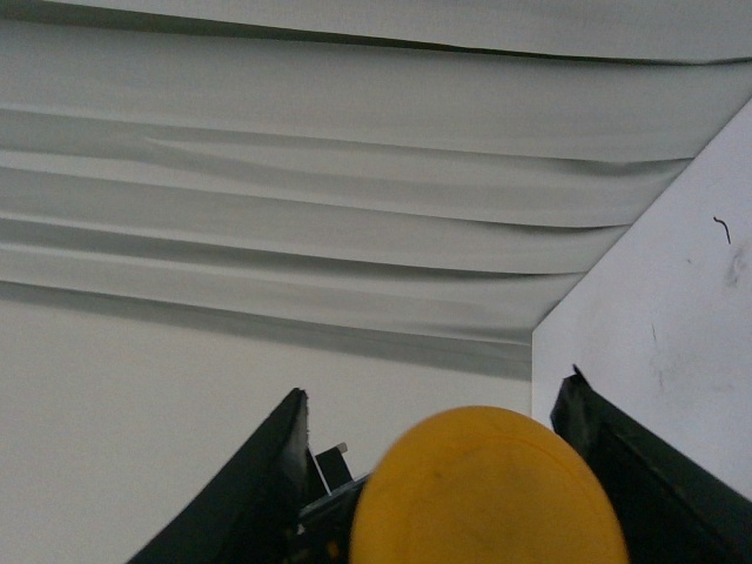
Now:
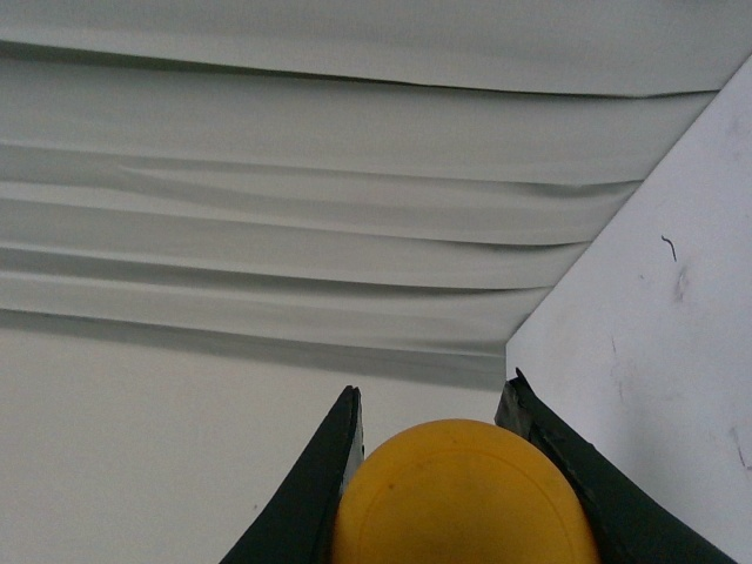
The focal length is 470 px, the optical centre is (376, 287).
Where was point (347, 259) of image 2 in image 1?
[373, 239]
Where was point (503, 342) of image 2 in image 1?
[530, 329]
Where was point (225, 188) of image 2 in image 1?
[251, 162]
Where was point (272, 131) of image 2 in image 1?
[302, 99]
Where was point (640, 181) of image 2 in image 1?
[690, 159]
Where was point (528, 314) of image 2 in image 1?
[558, 300]
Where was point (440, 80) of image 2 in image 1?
[483, 42]
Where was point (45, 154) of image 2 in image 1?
[70, 124]
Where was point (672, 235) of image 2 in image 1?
[726, 216]
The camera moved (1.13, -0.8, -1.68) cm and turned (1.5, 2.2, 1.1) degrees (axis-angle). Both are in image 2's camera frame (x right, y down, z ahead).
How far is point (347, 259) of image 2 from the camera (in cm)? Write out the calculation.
Same point in image 1: (373, 239)
Lens distortion: small
Corrected for the turn = (373, 239) rotated by (-1.5, -2.2, -1.1) degrees = (354, 252)
Disparity in x = 354 − 347 = 7 px, too small to triangulate
Depth by eye ≈ 59.9 cm
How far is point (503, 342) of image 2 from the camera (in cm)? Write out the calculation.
Same point in image 1: (530, 329)
Lens distortion: small
Corrected for the turn = (530, 329) rotated by (-1.5, -2.2, -1.1) degrees = (512, 338)
Disparity in x = 512 − 503 = 9 px, too small to triangulate
Depth by eye ≈ 84.4 cm
